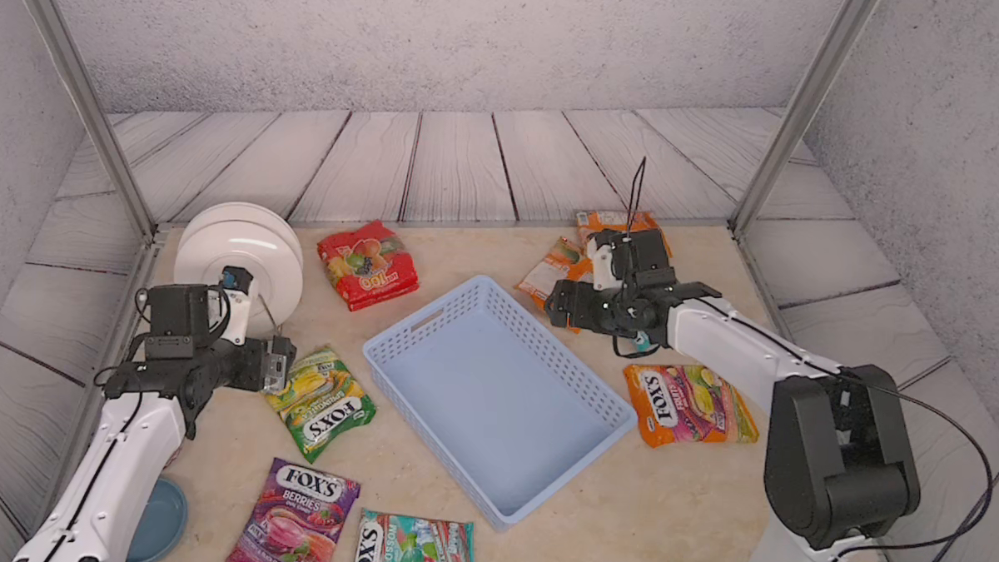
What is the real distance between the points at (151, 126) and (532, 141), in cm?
66.9
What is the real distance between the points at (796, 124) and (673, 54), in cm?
26.4
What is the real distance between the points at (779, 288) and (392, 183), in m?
0.755
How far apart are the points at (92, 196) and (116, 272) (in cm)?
15.4
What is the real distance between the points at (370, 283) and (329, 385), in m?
0.198
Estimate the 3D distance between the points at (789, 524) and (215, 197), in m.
1.047
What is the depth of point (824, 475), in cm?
48.8
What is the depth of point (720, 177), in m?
1.192
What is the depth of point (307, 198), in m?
1.222
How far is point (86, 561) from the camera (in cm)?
42.7
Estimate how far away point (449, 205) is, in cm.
123.4
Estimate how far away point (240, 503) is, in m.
0.885
